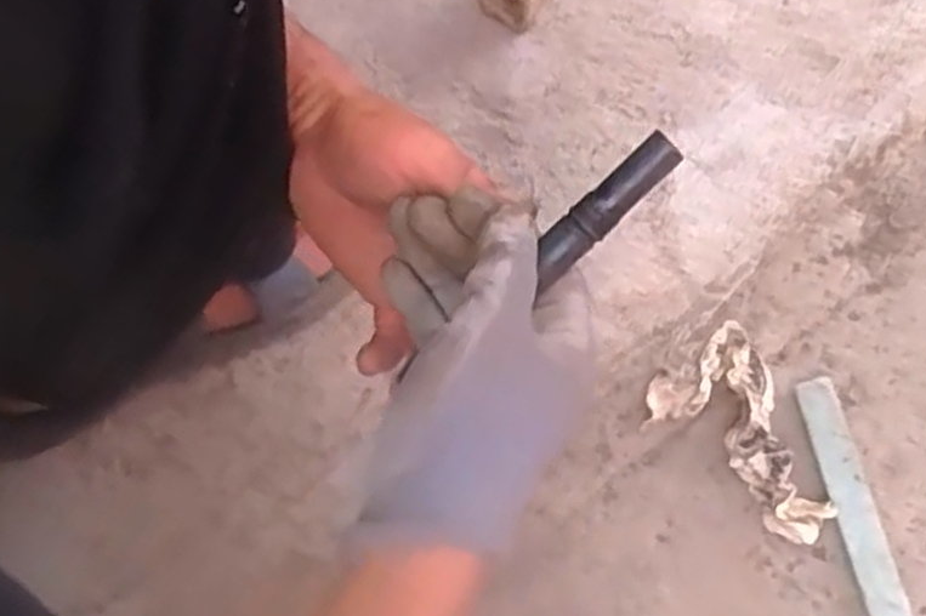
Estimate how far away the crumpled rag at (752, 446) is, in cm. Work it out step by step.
Edge pixels: (685, 363), (817, 539)
True size ≈ 15.2 cm
Size in the image = √((817 − 685)² + (539 − 363)²) = 220 px
Focal length ≈ 960 px
Depth = focal length × true size ÷ size in the image = 960 × 15.2 ÷ 220 = 66.3 cm
